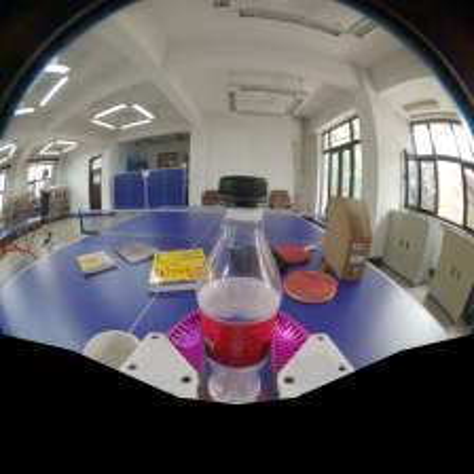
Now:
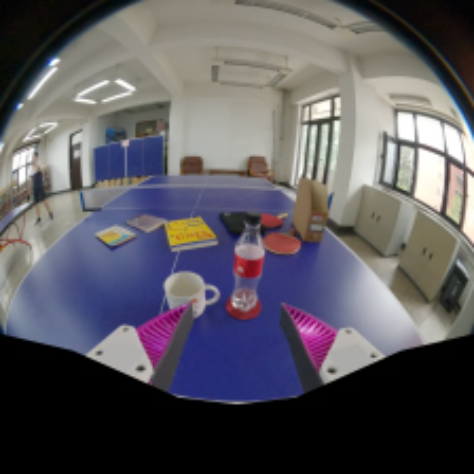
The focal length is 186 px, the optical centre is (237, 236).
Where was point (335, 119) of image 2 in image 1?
[355, 143]
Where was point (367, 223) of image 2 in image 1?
[395, 252]
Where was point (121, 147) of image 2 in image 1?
[142, 176]
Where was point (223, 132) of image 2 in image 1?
[244, 165]
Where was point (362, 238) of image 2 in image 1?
[392, 269]
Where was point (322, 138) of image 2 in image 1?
[344, 166]
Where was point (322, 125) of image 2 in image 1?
[343, 152]
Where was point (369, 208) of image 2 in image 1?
[397, 235]
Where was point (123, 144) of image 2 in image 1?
[144, 174]
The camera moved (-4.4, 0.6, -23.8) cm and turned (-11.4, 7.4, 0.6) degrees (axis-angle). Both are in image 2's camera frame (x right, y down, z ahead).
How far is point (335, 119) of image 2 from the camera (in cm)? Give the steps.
Same point in image 1: (355, 143)
Lens distortion: too large to triangulate
Depth by eye ≈ 332.0 cm
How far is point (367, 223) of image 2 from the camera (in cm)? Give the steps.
Same point in image 1: (395, 252)
Lens distortion: too large to triangulate
Depth by eye ≈ 261.1 cm
